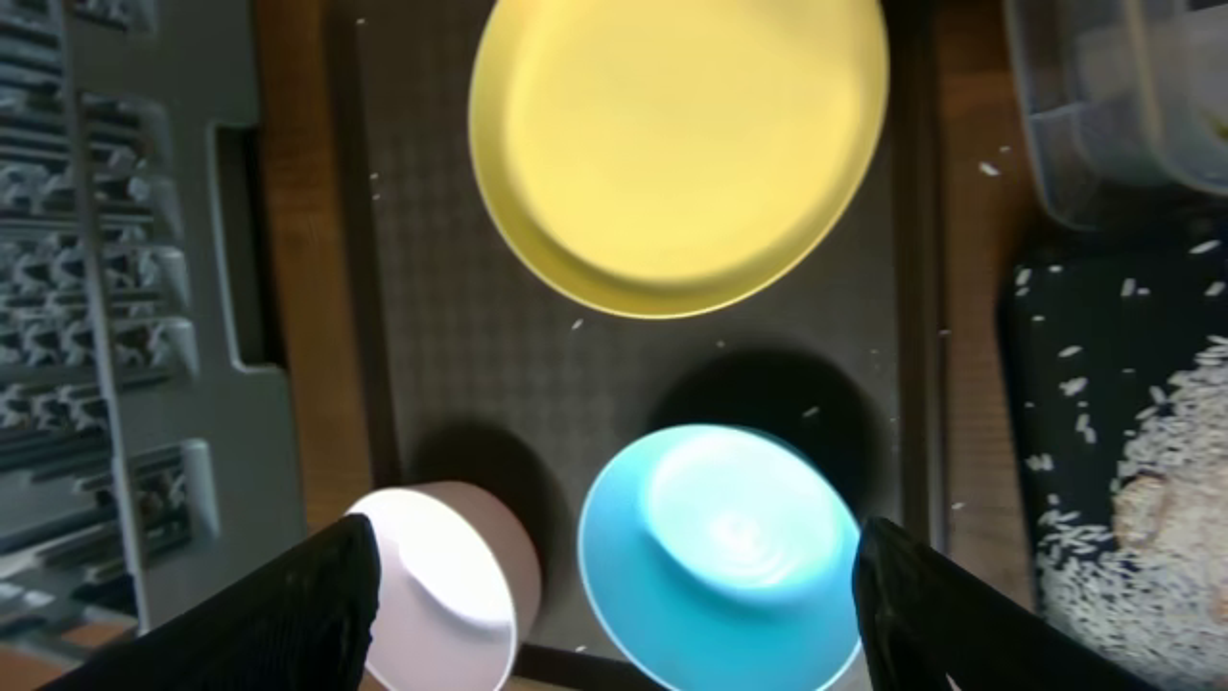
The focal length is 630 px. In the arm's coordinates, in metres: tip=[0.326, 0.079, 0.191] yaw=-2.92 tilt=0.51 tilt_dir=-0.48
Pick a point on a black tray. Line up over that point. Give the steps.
Black tray: pixel (534, 381)
Where the gripper would land: (785, 378)
Error right in the picture ≈ -0.127 m
Error up in the picture ≈ -0.010 m
Picture right, in the arm's axes = (cos(yaw), sin(yaw)) = (cos(-2.92), sin(-2.92)) = (-0.976, -0.220)
Picture up, in the arm's axes = (-sin(yaw), cos(yaw)) = (0.220, -0.976)
Move = error right * picture right + error up * picture up = -0.127 * (-0.976, -0.220) + (-0.010) * (0.220, -0.976) = (0.122, 0.038) m
Target = tip + move = (0.326, 0.079) + (0.122, 0.038) = (0.448, 0.117) m
Length of the move = sqrt(0.122^2 + 0.038^2) = 0.128 m
Lined up already (within 0.02 m)? 0.128 >= 0.02, so no
